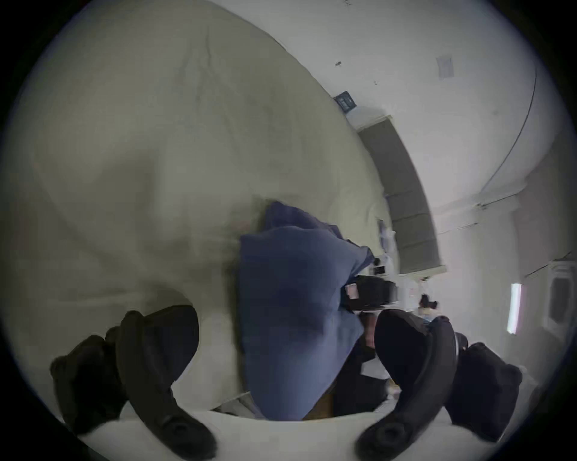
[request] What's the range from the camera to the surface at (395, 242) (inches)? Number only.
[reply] 35.0
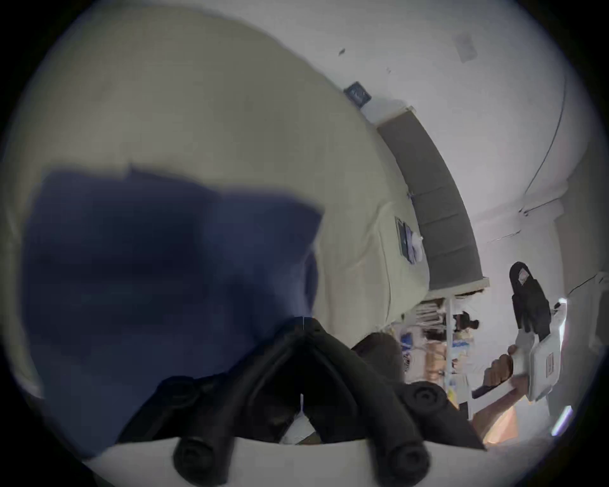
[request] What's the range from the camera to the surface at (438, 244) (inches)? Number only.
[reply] 27.9
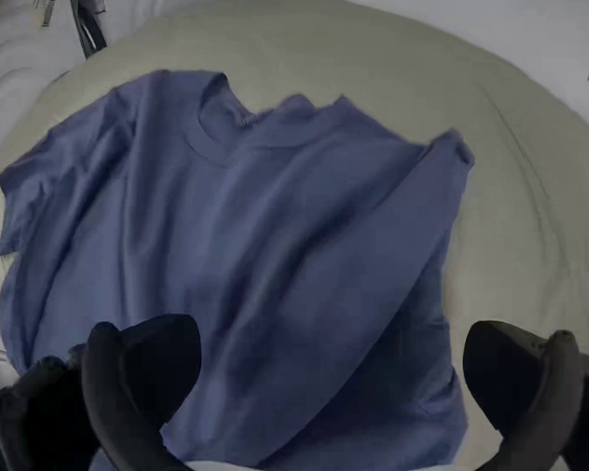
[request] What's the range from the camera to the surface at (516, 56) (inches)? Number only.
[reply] 17.2
